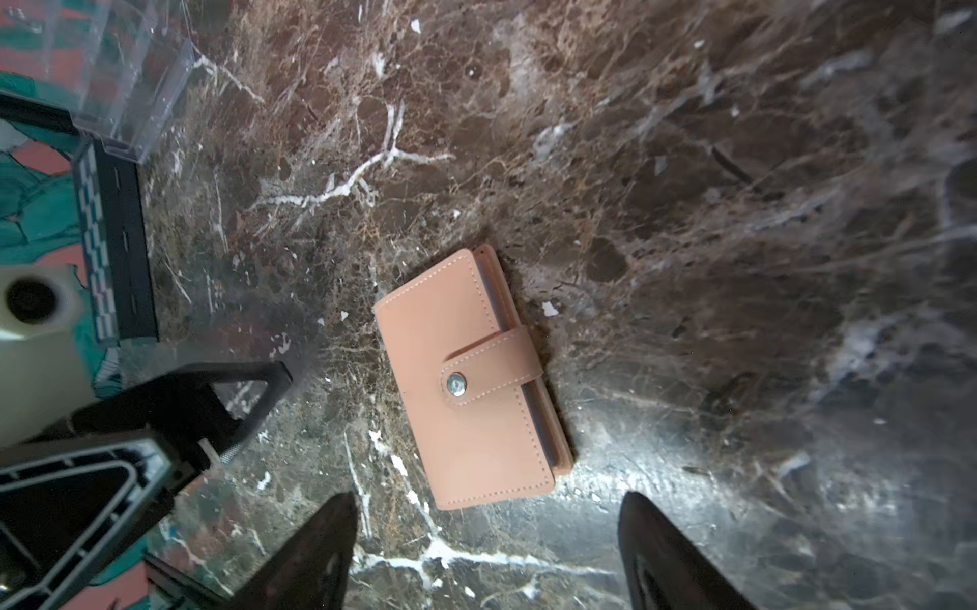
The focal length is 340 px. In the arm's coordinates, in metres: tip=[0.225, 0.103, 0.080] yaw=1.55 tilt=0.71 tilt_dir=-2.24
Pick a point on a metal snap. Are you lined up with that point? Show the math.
Metal snap: at (456, 385)
Spot straight below the gripper: (571, 428)
Offset right in the picture ≈ -0.044 m
Offset up in the picture ≈ 0.018 m
Picture right, in the arm's axes = (cos(yaw), sin(yaw)) = (cos(1.55), sin(1.55)) = (0.021, 1.000)
Picture up, in the arm's axes = (-sin(yaw), cos(yaw)) = (-1.000, 0.021)
Move = offset right × picture right + offset up × picture up = -0.044 × (0.021, 1.000) + 0.018 × (-1.000, 0.021) = (-0.019, -0.044) m
New position = tip + move = (0.225, 0.103) + (-0.019, -0.044) = (0.206, 0.059) m
Distance to move = √((-0.019)² + (-0.044)²) = 0.048 m
Lined up (within 0.02 m)? 0.048 ≥ 0.02, so no
